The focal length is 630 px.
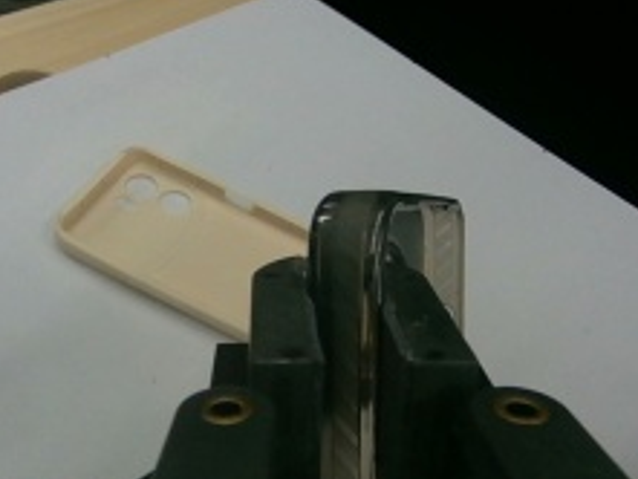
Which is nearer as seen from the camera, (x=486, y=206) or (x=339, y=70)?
(x=486, y=206)

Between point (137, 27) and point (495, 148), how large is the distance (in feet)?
0.913

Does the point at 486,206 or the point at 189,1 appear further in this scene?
the point at 189,1

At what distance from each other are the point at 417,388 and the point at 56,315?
0.789ft

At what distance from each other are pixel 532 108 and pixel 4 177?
0.813 meters

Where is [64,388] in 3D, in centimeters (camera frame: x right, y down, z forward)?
(-10.8, 6.3, 25.8)

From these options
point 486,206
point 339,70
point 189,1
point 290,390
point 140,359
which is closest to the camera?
point 290,390

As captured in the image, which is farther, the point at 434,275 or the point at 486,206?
the point at 486,206

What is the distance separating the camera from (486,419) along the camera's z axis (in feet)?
0.232

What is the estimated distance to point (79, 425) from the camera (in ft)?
0.819

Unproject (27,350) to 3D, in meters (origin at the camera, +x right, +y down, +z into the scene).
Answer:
(-0.127, 0.048, 0.264)

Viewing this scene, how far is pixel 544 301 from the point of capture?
1.204ft

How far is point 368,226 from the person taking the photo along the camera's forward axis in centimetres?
10.8

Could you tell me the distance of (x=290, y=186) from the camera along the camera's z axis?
37.3 centimetres

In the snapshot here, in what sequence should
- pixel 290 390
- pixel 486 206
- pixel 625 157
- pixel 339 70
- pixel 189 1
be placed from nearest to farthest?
1. pixel 290 390
2. pixel 486 206
3. pixel 339 70
4. pixel 189 1
5. pixel 625 157

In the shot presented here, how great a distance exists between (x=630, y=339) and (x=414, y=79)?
0.235m

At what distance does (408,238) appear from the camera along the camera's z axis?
0.117m

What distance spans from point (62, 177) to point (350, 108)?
199 mm

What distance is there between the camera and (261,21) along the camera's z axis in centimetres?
48.0

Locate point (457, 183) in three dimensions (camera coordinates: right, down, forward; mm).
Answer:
(89, -36, 414)

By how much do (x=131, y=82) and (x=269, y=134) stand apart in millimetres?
95

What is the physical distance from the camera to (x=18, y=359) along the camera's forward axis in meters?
0.260

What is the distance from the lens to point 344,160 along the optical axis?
400 millimetres
